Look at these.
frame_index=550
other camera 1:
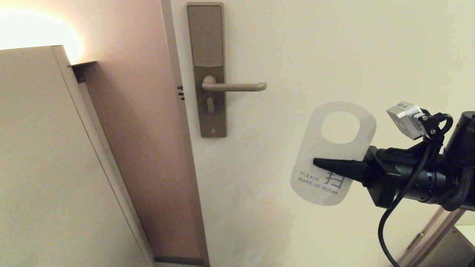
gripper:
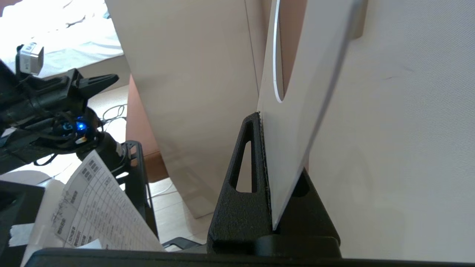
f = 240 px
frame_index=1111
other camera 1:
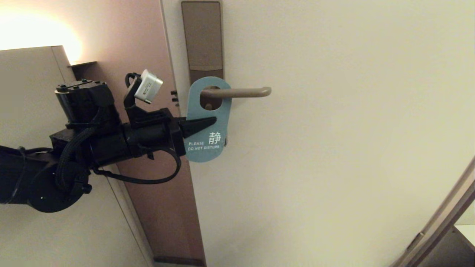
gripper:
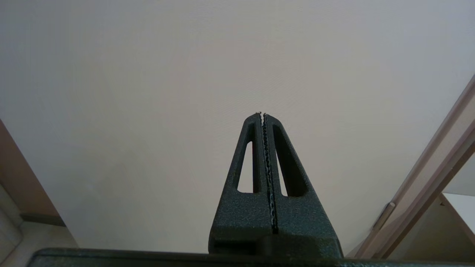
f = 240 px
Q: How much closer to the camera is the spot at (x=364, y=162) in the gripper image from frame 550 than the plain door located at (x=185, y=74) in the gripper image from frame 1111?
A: 0.063 m.
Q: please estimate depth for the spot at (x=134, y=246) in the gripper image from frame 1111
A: 0.861 m.
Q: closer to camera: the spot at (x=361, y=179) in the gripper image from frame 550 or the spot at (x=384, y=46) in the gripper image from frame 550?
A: The spot at (x=384, y=46) in the gripper image from frame 550.
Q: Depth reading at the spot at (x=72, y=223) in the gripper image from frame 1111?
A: 0.797 m.
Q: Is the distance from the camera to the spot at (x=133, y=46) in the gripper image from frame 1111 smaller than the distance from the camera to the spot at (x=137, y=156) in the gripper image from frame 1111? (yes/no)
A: Yes.
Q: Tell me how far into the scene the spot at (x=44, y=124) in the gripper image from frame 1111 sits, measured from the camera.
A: 0.547 m.
